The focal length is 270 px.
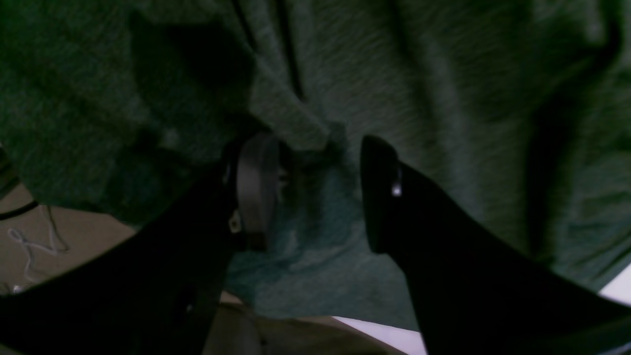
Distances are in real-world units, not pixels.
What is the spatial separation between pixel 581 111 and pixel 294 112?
15.2 centimetres

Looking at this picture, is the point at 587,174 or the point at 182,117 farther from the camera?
the point at 587,174

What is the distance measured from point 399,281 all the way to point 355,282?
3.4 cm

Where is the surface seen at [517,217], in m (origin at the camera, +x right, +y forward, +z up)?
(0.134, 0.178, -0.026)

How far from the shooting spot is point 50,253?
1.024m

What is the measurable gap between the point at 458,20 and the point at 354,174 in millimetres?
82

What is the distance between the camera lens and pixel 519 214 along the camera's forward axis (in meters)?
0.177

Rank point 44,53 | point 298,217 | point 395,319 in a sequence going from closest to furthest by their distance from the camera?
point 44,53, point 298,217, point 395,319

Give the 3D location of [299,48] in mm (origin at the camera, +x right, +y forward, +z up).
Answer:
(-7, 113, 54)

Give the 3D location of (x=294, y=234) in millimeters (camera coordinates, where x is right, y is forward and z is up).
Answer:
(-13, 161, -34)

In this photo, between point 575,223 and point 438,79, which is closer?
point 438,79

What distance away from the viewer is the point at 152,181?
0.135 metres

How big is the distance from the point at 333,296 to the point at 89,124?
17.5cm

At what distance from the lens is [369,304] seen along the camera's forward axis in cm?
21.1

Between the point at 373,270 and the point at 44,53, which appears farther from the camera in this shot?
the point at 373,270

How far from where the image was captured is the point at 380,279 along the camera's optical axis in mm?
195

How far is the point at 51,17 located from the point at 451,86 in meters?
0.165

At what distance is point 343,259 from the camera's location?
0.179m

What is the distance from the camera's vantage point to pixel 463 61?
123 mm

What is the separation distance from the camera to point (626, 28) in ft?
0.403

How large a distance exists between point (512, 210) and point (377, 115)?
11.9 centimetres

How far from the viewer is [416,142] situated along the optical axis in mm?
141

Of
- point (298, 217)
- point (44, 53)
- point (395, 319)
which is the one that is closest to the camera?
point (44, 53)
